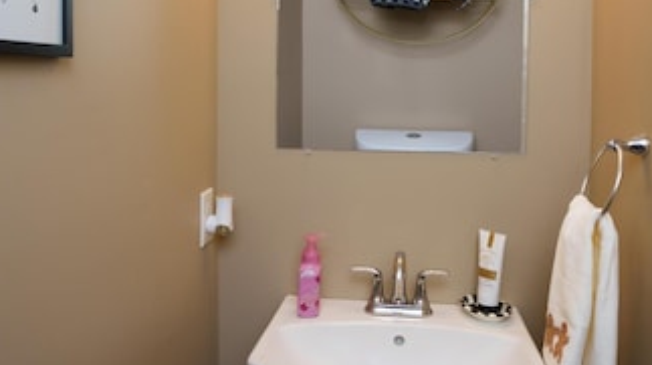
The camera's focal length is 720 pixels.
Compare the depth of the pink soap bottle at <309, 277> and the white hand towel at <584, 307>; which is closer to the camera?
the white hand towel
In this picture, how far from the camera is the sink basin at <398, 363>? (Unit: feet)
4.8 feet
Estimate depth: the point at <564, 136>. (Unit: feet)
5.1 feet
Please report the distance between the lens and the wall mirror at <402, 43>. (Unit: feet)
5.2 feet
